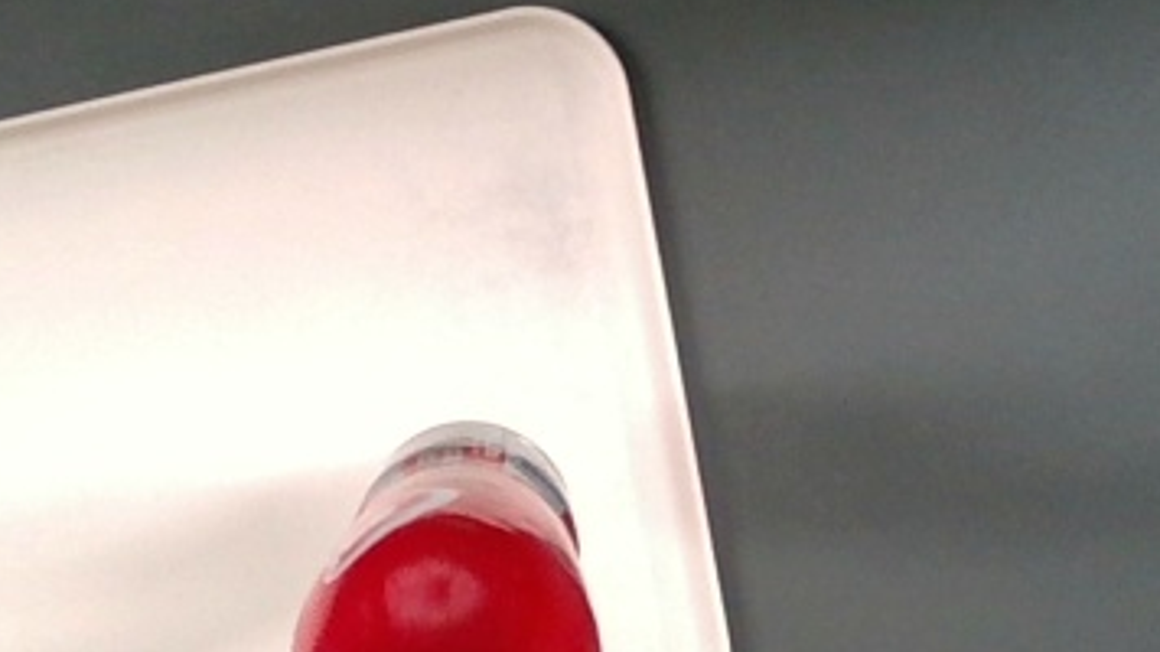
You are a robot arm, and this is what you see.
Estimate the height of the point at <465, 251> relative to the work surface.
0.0 inches
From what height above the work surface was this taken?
17.5 inches
